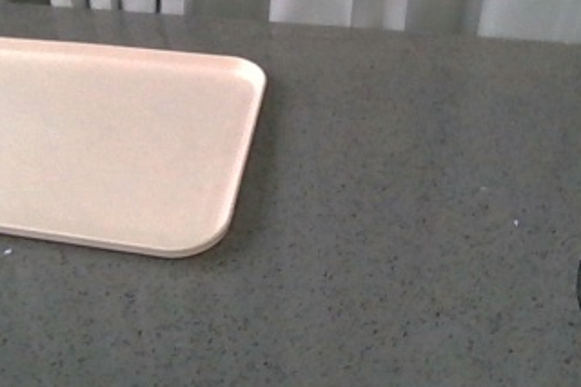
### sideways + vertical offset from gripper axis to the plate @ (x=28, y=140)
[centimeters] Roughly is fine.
15 to the left; 22 down

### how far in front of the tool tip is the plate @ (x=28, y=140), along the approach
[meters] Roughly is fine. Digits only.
0.36

